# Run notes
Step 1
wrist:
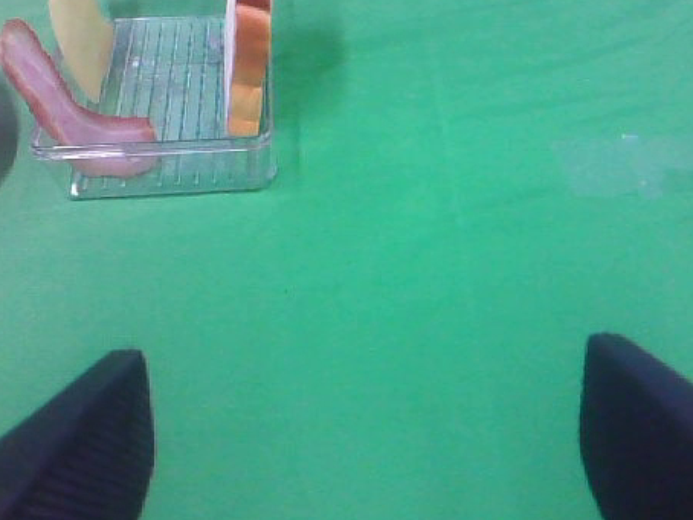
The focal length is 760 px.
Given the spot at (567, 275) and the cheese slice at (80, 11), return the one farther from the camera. The cheese slice at (80, 11), by depth.
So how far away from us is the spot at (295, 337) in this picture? 0.406 m from the camera.
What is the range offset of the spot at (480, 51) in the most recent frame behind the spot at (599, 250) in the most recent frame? About 0.102 m.
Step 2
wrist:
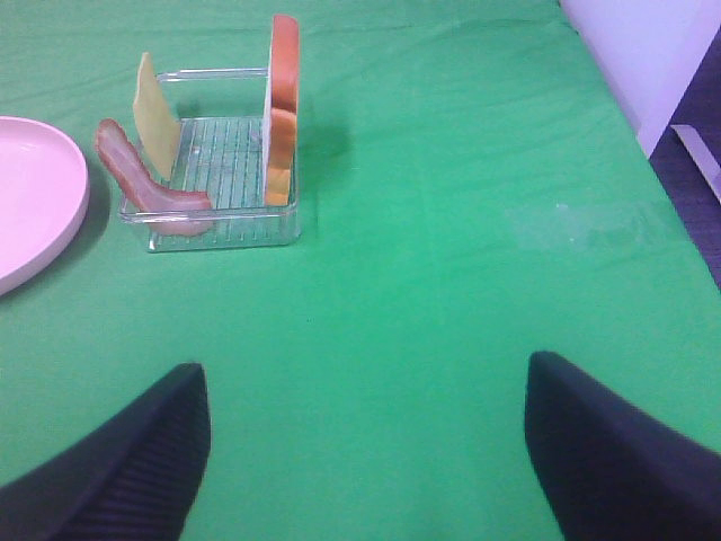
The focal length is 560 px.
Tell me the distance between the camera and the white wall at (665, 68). The white wall at (665, 68) sits about 0.585 m away.
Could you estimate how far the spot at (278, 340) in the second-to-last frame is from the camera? Looks like 0.404 m.
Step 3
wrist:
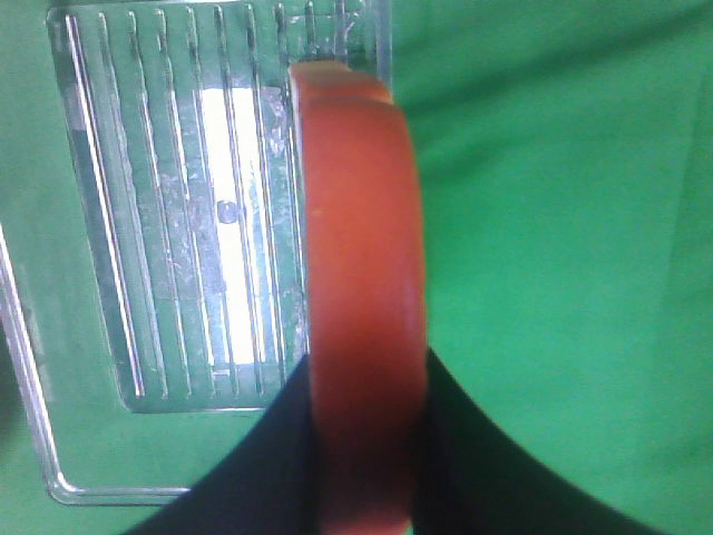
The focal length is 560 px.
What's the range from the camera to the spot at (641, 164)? It's roughly 0.218 m from the lens.
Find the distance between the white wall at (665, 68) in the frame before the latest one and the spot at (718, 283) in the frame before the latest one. Roughly 0.235 m.
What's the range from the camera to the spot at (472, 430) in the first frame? The camera is 0.377 m from the spot at (472, 430) in the first frame.
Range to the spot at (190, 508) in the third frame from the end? Maybe 0.356 m.
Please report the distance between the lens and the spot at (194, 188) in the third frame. Looks like 0.226 m.
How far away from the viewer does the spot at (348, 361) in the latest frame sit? That's 0.081 m.
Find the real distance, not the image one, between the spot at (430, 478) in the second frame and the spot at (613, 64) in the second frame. Best guess: 0.538 m.
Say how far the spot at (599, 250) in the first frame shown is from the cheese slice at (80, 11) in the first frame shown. Approximately 0.360 m.
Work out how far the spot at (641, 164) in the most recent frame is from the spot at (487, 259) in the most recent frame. 0.068 m
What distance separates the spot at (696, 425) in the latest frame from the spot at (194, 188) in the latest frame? Best guess: 0.243 m.
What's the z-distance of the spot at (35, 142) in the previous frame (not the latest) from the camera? I'd estimate 0.516 m.
